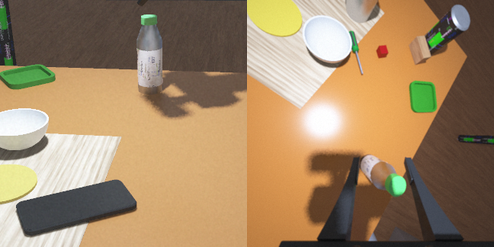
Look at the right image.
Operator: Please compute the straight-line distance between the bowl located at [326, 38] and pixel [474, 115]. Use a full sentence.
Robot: The direct distance between the bowl located at [326, 38] and pixel [474, 115] works out to 198 cm.
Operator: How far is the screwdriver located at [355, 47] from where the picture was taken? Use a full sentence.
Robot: The screwdriver located at [355, 47] has a depth from the camera of 31 cm.
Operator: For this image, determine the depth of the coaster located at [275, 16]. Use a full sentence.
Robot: The coaster located at [275, 16] sits 27 cm from the camera.
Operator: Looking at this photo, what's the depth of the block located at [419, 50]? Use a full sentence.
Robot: The picture puts the block located at [419, 50] at a depth of 36 cm.
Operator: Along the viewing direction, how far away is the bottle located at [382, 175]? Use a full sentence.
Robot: The distance from the camera to the bottle located at [382, 175] is 20 cm.
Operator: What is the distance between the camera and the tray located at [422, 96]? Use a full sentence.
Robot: Relative to the camera, the tray located at [422, 96] sits at a depth of 39 cm.
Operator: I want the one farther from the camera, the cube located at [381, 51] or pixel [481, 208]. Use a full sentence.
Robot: Of the two, the cube located at [381, 51] and pixel [481, 208], the farther is pixel [481, 208].
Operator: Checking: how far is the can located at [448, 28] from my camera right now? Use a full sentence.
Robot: The z-distance from the camera to the can located at [448, 28] is 31 cm.
